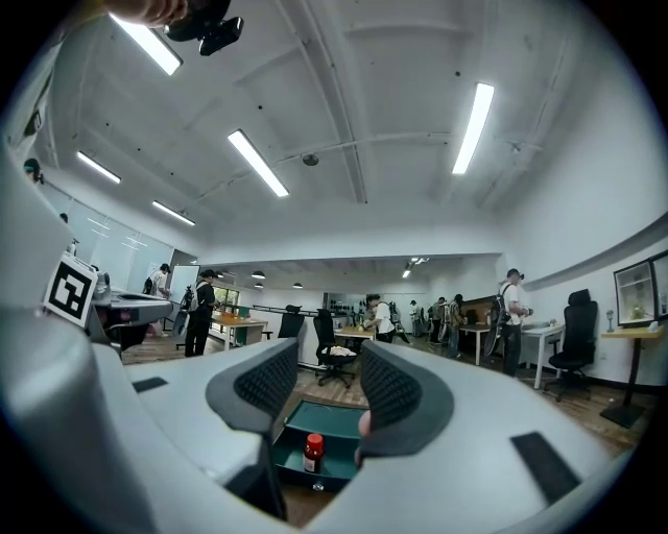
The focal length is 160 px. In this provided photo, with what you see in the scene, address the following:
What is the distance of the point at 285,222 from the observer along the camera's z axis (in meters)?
3.774

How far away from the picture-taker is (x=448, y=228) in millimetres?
2579

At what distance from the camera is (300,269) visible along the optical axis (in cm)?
566.2

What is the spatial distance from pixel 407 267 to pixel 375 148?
12.833 ft

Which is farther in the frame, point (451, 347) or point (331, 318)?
point (451, 347)

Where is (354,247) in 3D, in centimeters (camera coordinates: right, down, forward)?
(43.4, -31.3, 306.6)

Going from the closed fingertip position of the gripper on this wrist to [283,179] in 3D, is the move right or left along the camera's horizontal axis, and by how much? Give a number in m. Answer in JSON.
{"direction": "left", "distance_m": 0.999}

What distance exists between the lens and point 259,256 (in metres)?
3.763

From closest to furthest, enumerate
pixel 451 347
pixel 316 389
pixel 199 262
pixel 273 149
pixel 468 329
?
pixel 316 389 → pixel 273 149 → pixel 468 329 → pixel 451 347 → pixel 199 262

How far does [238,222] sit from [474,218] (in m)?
6.046

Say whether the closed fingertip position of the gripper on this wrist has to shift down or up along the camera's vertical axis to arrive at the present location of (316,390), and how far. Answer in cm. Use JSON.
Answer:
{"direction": "down", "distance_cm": 166.0}

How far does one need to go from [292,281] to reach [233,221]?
9.473ft

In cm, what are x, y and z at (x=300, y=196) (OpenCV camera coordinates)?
(-74.7, -155.8, 346.1)

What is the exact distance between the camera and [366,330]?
307.8 centimetres

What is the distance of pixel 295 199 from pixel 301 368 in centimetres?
360.1

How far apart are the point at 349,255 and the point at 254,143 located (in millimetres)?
2653

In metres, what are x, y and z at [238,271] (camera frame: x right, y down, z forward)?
(-3.579, 0.312, 5.505)

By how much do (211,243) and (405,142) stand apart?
236.69 inches

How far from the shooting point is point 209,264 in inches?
172.38

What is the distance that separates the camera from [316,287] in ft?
18.321

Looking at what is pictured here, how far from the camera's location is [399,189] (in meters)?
2.858

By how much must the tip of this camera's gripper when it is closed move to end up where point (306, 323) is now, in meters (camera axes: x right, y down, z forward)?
(-0.470, 1.059, 2.669)

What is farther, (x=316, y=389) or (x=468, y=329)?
(x=468, y=329)

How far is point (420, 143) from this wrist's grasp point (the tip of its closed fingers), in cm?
285.8

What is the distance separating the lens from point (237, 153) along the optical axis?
231.2cm

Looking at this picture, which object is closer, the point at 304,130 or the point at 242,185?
the point at 304,130

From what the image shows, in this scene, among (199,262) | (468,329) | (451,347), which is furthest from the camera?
(199,262)
